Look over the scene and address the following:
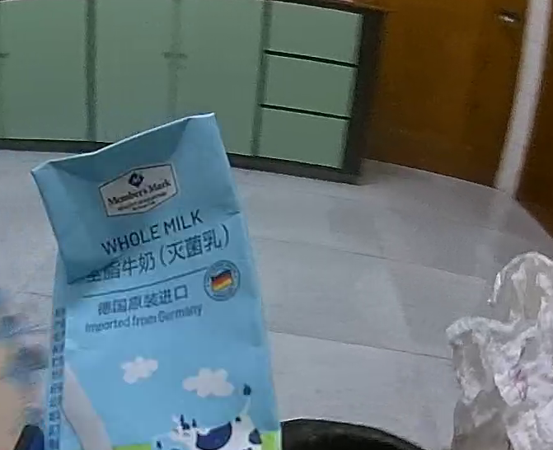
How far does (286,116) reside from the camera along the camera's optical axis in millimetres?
2170

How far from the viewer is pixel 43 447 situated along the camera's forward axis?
0.310ft

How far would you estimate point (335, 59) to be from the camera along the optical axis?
6.786 ft

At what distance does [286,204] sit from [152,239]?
1.82 meters

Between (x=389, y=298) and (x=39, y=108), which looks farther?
(x=39, y=108)

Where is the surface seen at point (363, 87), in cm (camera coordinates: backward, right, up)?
(-211.8, 39.2, 59.1)

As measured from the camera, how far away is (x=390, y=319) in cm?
132.2

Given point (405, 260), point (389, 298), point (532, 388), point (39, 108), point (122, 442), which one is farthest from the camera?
point (39, 108)

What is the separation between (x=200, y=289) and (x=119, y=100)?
219.1 cm

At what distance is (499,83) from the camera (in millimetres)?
2672

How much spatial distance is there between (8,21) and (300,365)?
1964mm

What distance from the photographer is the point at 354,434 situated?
1.631 feet

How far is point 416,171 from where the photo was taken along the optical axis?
2.76 meters

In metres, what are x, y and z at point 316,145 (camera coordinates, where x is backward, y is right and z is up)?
(-2.216, 0.184, 0.349)

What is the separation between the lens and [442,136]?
2792 millimetres

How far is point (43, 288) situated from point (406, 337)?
93.8cm

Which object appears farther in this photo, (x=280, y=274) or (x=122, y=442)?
(x=280, y=274)

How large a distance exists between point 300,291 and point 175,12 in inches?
52.00

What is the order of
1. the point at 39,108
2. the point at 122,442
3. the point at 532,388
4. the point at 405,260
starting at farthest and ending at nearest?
the point at 39,108 > the point at 405,260 > the point at 532,388 > the point at 122,442

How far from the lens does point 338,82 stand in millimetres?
2110

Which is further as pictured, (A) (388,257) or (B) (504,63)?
(B) (504,63)

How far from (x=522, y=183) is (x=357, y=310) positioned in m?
1.98

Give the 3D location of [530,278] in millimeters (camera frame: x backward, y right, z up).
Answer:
(-192, 107, -17)
